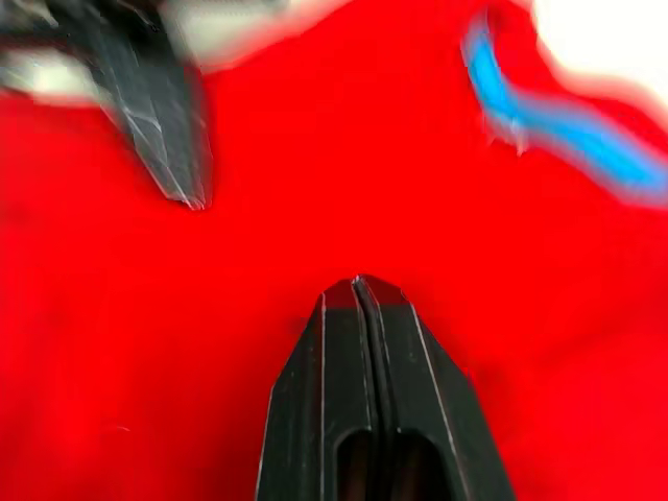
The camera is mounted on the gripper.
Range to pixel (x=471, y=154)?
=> 13.3 cm
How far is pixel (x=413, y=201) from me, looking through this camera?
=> 12.2 cm
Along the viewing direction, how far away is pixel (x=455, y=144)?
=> 13.5 cm
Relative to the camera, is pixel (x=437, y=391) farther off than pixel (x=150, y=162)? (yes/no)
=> No
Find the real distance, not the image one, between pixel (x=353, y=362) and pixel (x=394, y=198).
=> 6.9 cm
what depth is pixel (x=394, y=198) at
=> 12.2 cm
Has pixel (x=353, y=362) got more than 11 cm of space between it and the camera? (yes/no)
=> No
